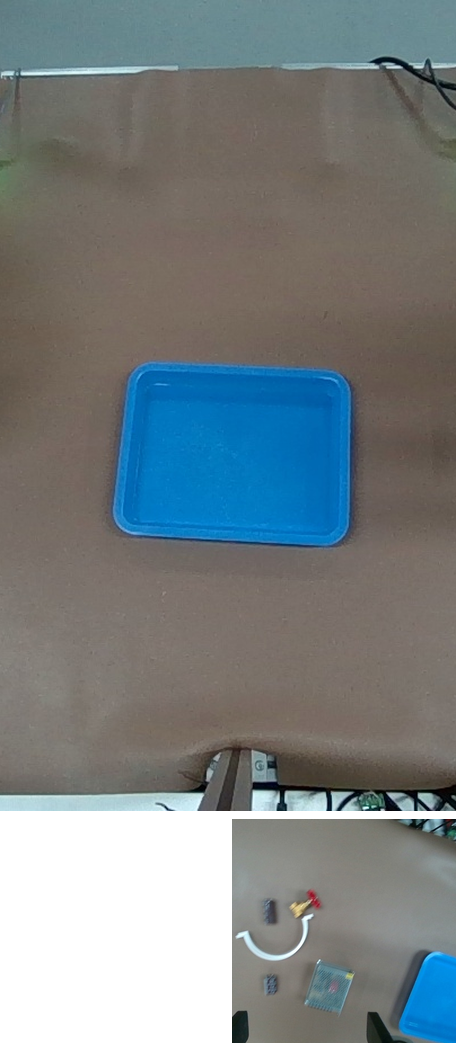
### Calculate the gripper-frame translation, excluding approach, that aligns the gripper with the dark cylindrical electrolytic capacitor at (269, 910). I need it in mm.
119 to the left, 121 up

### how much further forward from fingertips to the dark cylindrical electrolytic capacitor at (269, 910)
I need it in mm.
364

